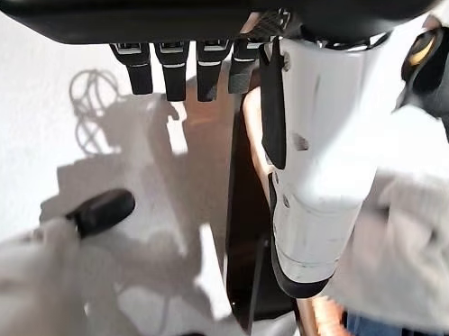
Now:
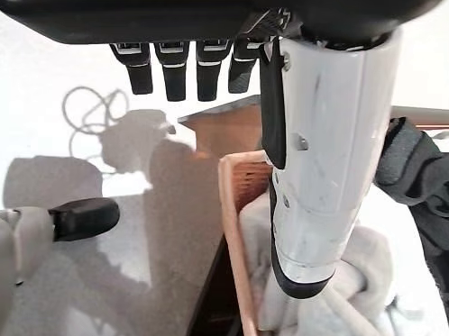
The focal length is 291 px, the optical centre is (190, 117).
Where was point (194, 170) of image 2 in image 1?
[191, 138]
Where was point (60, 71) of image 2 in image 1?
[34, 82]
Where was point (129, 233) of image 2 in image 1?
[148, 211]
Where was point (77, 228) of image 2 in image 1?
[99, 221]
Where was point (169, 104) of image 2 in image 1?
hidden
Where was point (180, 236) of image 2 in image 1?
[196, 200]
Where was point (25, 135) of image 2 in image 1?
[22, 153]
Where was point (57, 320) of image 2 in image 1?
[108, 302]
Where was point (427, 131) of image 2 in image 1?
hidden
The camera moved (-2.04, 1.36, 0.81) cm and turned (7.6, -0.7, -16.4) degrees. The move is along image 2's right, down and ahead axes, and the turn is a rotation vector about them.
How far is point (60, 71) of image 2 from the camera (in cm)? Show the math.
Same point in image 1: (34, 82)
Lens distortion: small
Without the rotation = (34, 82) rotated by (-7.6, 0.7, 16.4) degrees = (51, 79)
Parallax in x = 51 - 60 = -9 px, too small to triangulate
Depth by eye ≈ 53.0 cm
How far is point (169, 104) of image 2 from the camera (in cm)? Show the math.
Same point in image 1: hidden, so can't triangulate
Depth by eye ≈ 57.2 cm
